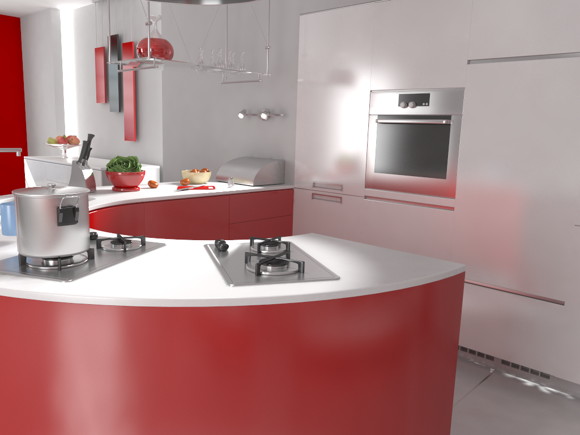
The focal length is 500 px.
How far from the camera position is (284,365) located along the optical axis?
1207 millimetres

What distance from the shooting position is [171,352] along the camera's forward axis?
45.3 inches

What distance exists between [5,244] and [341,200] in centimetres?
213

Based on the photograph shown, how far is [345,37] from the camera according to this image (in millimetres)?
3148

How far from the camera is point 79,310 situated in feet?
3.73

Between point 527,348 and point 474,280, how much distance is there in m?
0.43

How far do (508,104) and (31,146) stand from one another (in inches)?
245

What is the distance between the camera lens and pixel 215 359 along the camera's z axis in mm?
1166

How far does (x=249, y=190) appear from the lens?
10.7 feet

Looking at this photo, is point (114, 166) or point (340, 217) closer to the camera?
point (114, 166)

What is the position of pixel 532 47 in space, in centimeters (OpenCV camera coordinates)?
(117, -82, 242)

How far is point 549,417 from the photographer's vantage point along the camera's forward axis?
2.31 m

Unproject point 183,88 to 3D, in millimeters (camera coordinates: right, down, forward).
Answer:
(-915, -1111, 4329)

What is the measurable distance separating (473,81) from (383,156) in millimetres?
670

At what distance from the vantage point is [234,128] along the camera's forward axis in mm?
3938

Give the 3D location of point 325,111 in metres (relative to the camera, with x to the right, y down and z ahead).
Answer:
(0.23, -0.70, 3.31)

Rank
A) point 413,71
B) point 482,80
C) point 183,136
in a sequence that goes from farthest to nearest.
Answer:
point 183,136 > point 413,71 > point 482,80

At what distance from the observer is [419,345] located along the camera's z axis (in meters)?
1.40

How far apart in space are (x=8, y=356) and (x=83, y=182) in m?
1.75

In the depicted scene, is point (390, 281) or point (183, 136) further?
point (183, 136)

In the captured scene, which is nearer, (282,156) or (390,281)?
(390,281)

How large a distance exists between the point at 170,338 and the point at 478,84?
85.2 inches

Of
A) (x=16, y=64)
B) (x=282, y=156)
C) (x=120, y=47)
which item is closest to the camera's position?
(x=282, y=156)
